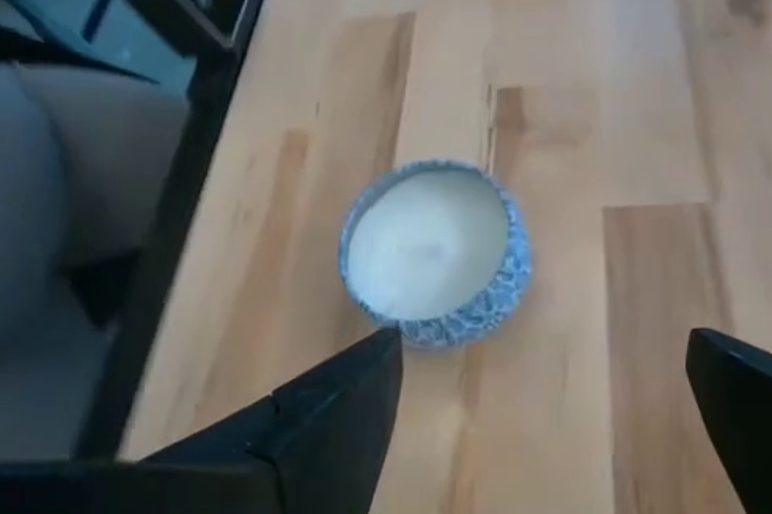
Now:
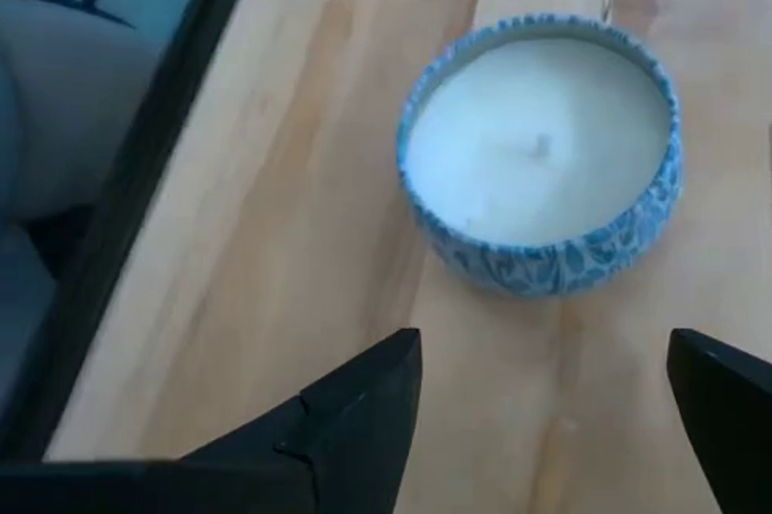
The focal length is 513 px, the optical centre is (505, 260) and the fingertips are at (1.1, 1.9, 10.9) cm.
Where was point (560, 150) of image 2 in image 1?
[446, 252]
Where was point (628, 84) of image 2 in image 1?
[487, 203]
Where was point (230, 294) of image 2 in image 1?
[233, 368]
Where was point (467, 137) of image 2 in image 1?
[387, 248]
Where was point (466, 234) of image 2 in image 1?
[386, 316]
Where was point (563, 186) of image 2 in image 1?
[448, 276]
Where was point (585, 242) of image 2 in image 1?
[457, 313]
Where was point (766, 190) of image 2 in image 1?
[600, 258]
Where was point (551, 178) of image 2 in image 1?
[440, 272]
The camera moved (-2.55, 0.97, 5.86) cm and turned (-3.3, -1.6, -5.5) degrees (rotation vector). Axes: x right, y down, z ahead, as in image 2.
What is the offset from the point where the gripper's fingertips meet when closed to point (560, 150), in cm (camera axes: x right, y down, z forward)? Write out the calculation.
In image 1: (446, 252)
Lens distortion: small
With the camera's turn undone = (446, 252) rotated by (3.3, 1.6, 5.5) degrees = (463, 218)
Disparity in x = 463 − 560 = -97 px
Pixels from centre = 463 − 505 = -42 px
Depth = (focal length × move right − pixels from centre × move ahead) ÷ disparity = (513 × (-2.55) − (-42) × 5.86) ÷ (-97) = (-1308.15 − (-246.12)) ÷ (-97) = -1062.03 ÷ (-97) = 10.9 cm
Right of the camera = (x − centre x) × depth ÷ focal length = (560 − 505) × 10.9 ÷ 513 = 1.2 cm
Down from the camera = (y − centre y) × depth ÷ focal length = (150 − 260) × 10.9 ÷ 513 = -2.3 cm
Offset = (right, down, depth) − fingertips = (1.2, -2.3, 10.9) − (1.1, 1.9, 10.9) = (0.1, -4.2, 0.0) cm
Between the fingers? no
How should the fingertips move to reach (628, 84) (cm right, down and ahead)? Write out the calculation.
In image 1: (487, 203)
Lens distortion: small
With the camera's turn undone = (487, 203) rotated by (3.3, 1.6, 5.5) degrees = (508, 172)
Disparity in x = 508 − 628 = -120 px
Pixels from centre = 508 − 505 = 3 px
Depth = (focal length × move right − pixels from centre × move ahead) ÷ disparity = (513 × (-2.55) − 3 × 5.86) ÷ (-120) = (-1308.15 − 17.58) ÷ (-120) = -1325.73 ÷ (-120) = 11.0 cm
Right of the camera = (x − centre x) × depth ÷ focal length = (628 − 505) × 11.0 ÷ 513 = 2.6 cm
Down from the camera = (y − centre y) × depth ÷ focal length = (84 − 260) × 11.0 ÷ 513 = -3.8 cm
Offset = (right, down, depth) − fingertips = (2.6, -3.8, 11.0) − (1.1, 1.9, 10.9) = (1.5, -5.7, 0.1) cm
Between the fingers? no
